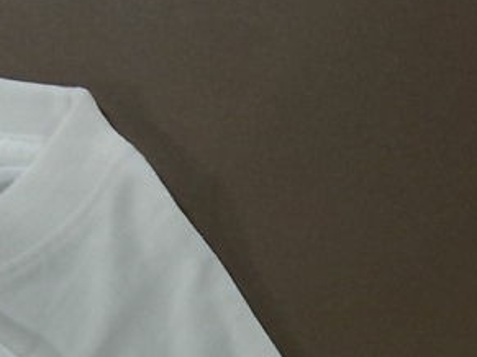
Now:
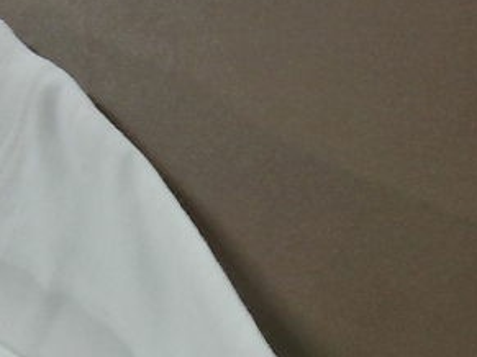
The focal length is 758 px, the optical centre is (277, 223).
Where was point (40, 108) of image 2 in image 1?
[114, 185]
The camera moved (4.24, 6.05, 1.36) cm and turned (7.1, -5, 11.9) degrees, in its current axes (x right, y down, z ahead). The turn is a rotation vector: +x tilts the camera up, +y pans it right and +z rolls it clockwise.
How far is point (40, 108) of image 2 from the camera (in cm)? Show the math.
Same point in image 1: (114, 185)
Lens distortion: small
With the camera's turn undone = (114, 185) rotated by (-7.1, 5, -11.9) degrees = (187, 306)
Disparity in y = 306 - 108 = 198 px
Pixels from centre = 306 - 223 = 83 px
Depth = (focal length * move down - pixels from centre * move ahead) / disparity = (758 * 6.05 - 83 * 1.36) / 198 = (4585.9 - 112.88) / 198 = 4473.02 / 198 = 22.6 cm
